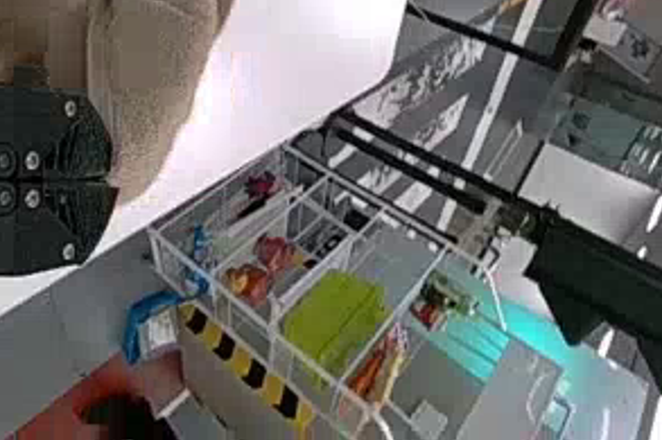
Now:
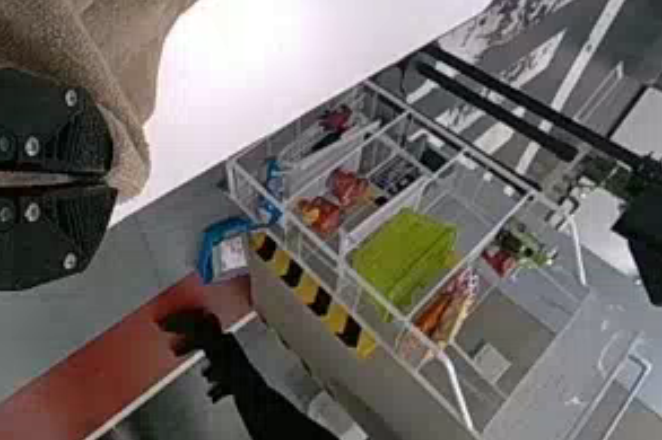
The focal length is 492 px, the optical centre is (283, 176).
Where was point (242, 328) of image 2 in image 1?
[175, 411]
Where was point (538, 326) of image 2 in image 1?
[469, 377]
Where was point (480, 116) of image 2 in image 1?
[399, 176]
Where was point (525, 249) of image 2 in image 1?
[448, 301]
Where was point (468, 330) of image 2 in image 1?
[402, 388]
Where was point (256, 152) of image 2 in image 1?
[181, 223]
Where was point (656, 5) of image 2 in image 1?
[539, 71]
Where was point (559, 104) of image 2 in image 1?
[470, 162]
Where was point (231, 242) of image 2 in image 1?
[158, 318]
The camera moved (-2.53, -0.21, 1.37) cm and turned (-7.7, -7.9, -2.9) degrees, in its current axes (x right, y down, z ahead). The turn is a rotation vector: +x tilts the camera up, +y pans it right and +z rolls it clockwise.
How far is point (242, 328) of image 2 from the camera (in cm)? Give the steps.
In image 1: (175, 411)
Lens distortion: small
Corrected for the turn = (175, 411) rotated by (7.7, 7.9, 2.9) degrees = (239, 327)
Disparity in x = 239 - 242 = -3 px, too small to triangulate
Depth ≈ 321.1 cm
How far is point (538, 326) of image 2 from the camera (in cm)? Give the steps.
In image 1: (469, 377)
Lens distortion: small
Corrected for the turn = (469, 377) rotated by (7.7, 7.9, 2.9) degrees = (531, 324)
Disparity in x = 531 - 538 = -7 px, too small to triangulate
Depth ≈ 214.8 cm
